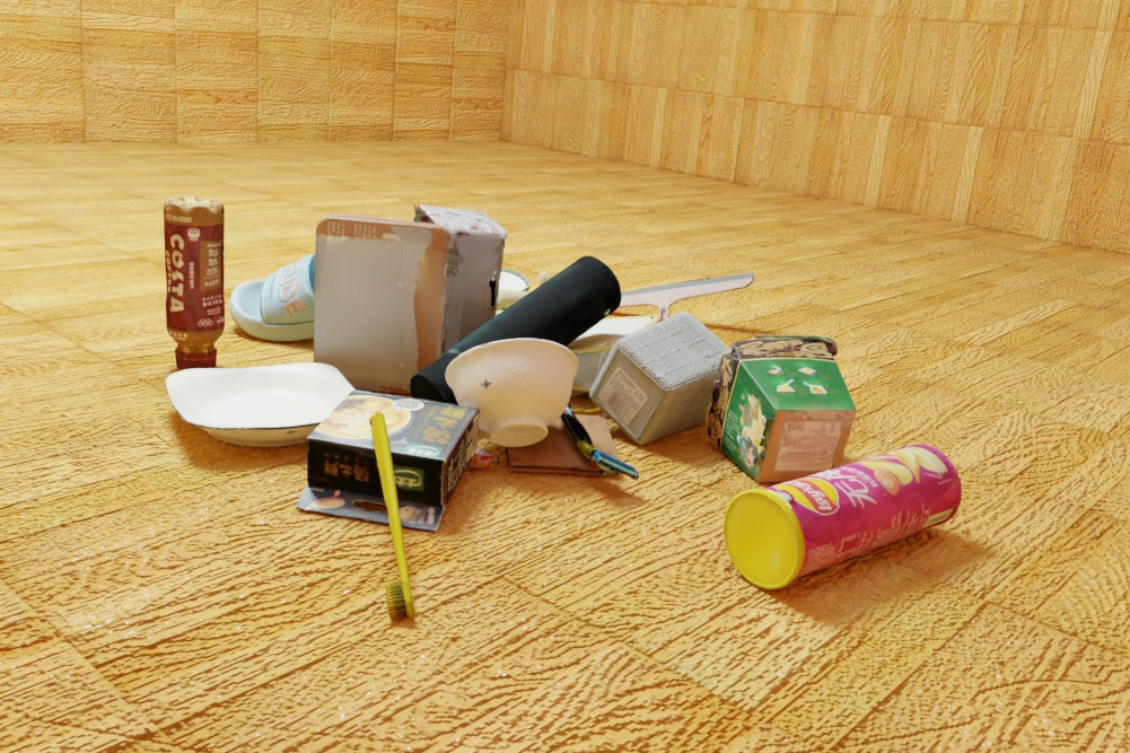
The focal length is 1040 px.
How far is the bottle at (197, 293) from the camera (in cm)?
105.2
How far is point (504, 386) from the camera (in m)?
0.868
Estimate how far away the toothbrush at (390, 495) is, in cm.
72.3
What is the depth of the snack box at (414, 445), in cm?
82.7
